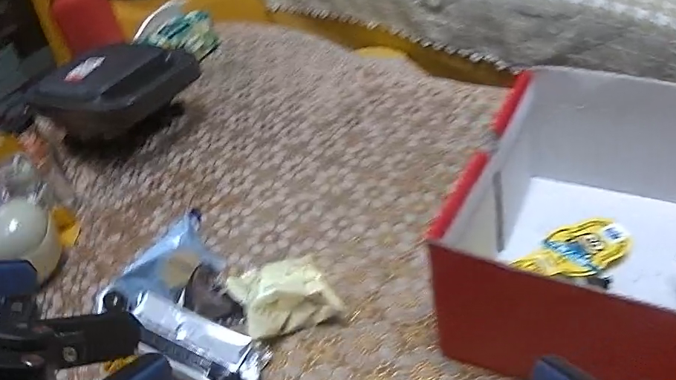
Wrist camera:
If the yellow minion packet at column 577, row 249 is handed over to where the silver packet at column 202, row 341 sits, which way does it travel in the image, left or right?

Left.

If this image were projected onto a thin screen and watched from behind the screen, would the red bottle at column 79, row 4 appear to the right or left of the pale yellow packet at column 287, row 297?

Right.

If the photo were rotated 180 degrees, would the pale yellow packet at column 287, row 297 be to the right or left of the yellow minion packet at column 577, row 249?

Right.

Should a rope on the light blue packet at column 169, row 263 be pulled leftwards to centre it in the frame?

No.

